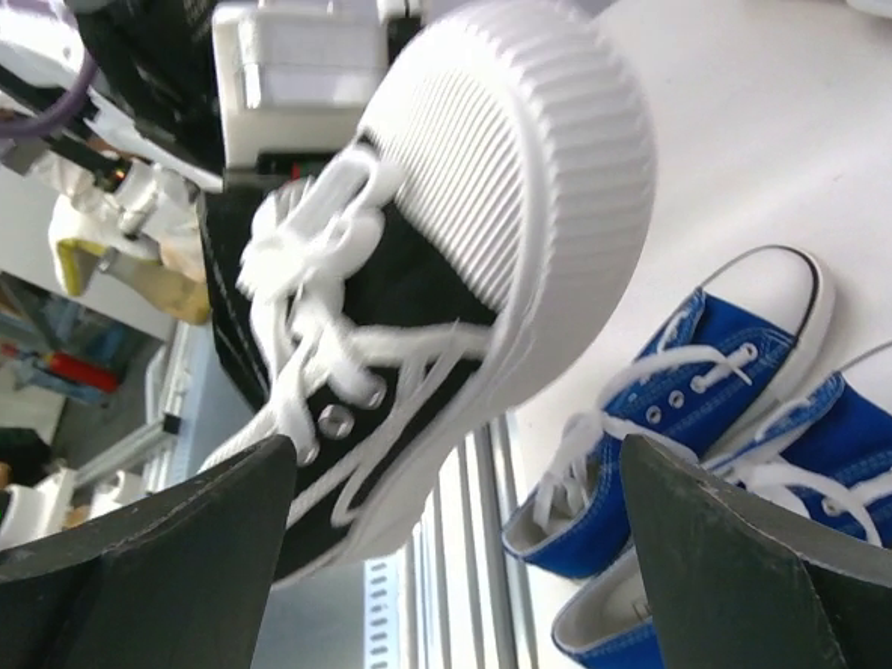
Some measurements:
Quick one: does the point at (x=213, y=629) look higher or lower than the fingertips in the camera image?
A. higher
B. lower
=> B. lower
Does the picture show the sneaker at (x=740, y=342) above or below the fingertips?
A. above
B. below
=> A. above
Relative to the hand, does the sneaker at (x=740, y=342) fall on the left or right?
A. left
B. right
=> B. right
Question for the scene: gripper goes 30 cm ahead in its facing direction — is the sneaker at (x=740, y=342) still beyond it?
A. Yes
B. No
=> B. No
